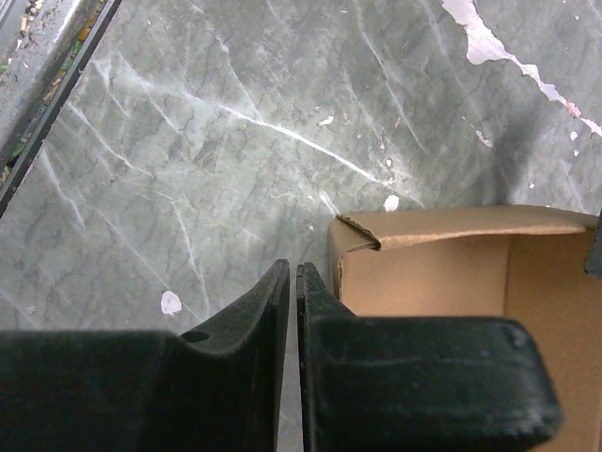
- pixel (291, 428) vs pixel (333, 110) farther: pixel (291, 428)
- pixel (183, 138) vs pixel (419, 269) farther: pixel (419, 269)
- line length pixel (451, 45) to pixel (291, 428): 19 cm
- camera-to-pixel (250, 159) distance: 15 cm
